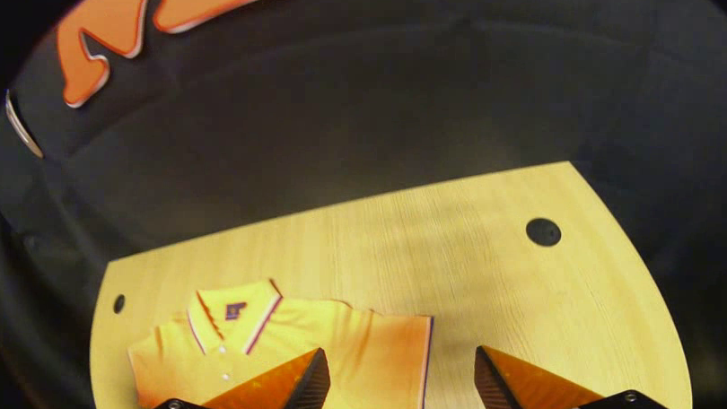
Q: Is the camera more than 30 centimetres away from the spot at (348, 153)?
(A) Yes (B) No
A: A
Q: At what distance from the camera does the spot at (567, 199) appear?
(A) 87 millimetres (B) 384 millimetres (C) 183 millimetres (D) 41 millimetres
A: B
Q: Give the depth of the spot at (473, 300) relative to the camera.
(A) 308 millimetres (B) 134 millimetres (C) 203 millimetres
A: A
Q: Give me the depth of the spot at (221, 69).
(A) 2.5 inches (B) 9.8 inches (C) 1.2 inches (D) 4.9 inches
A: B
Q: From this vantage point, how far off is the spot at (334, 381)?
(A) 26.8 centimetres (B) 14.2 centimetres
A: A
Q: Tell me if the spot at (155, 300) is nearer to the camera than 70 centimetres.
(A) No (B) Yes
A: B
